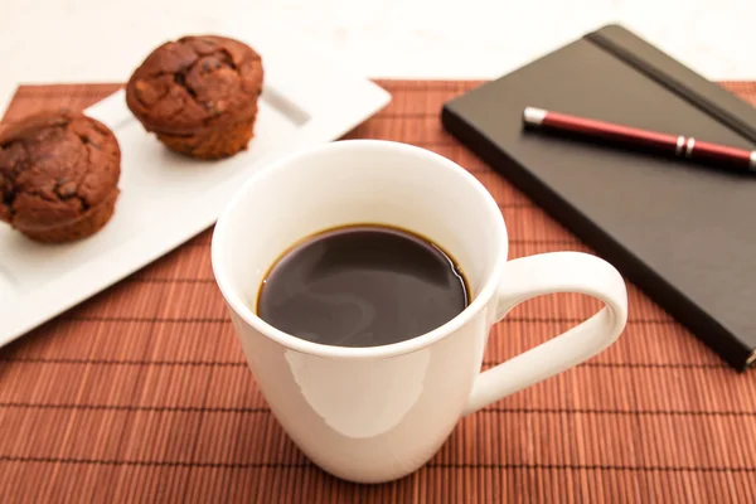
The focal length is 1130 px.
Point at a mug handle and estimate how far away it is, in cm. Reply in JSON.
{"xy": [570, 340], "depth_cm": 37.0}
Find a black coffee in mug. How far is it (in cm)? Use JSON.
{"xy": [363, 287], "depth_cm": 39.1}
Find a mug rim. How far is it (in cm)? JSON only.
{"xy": [354, 350], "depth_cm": 32.4}
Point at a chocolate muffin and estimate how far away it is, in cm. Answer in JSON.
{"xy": [198, 95], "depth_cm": 52.4}
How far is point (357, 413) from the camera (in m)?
0.350
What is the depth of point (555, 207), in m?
0.491
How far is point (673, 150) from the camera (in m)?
0.493
